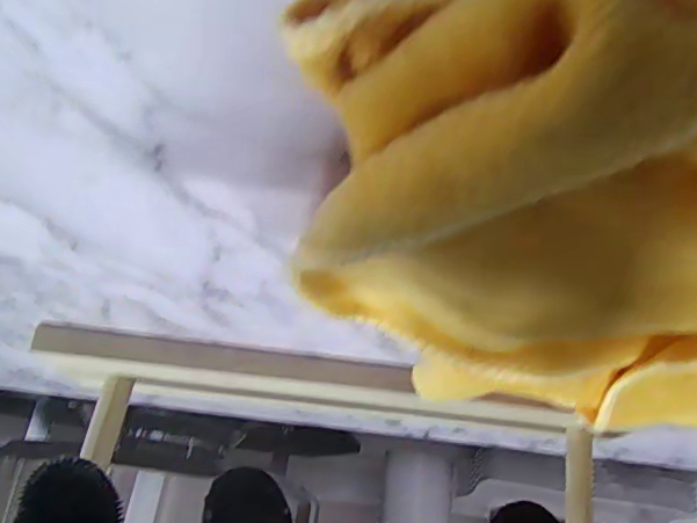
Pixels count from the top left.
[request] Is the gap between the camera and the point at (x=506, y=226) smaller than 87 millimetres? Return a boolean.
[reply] False
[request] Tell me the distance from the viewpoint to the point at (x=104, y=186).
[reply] 191 millimetres.
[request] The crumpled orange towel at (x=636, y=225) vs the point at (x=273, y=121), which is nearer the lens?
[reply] The crumpled orange towel at (x=636, y=225).
